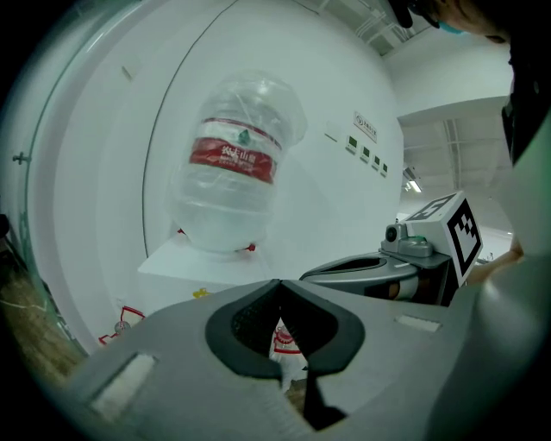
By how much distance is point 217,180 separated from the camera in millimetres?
222

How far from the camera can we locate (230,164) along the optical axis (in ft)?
0.73

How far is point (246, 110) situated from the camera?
0.659 ft

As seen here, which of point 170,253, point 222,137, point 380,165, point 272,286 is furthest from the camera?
point 380,165

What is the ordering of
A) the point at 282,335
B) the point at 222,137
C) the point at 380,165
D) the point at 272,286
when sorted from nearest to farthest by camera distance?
the point at 272,286 < the point at 222,137 < the point at 282,335 < the point at 380,165

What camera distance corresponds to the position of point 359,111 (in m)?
0.60

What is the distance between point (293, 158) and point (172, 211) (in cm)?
48.5

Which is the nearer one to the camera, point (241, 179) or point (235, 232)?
point (241, 179)

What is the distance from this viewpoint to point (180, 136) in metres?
0.39

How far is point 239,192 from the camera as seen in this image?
243mm

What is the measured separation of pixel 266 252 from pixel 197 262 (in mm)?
326

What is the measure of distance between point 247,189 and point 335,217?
552 millimetres

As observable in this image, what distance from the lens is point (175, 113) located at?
351 millimetres

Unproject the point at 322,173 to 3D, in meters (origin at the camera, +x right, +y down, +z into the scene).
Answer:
(0.224, -0.225, 0.585)

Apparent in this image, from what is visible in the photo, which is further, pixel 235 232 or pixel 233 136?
pixel 235 232

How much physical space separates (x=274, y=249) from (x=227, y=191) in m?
0.39

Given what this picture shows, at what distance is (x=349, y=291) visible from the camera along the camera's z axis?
3.34 inches

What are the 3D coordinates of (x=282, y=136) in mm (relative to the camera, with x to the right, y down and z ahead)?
(16, -196, 272)

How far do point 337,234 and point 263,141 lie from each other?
61.6cm

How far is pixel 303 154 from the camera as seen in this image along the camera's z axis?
0.54m

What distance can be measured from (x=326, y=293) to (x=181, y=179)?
11.98 inches

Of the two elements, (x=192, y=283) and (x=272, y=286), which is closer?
(x=272, y=286)

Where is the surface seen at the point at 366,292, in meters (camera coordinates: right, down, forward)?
(0.067, 0.054, 0.078)
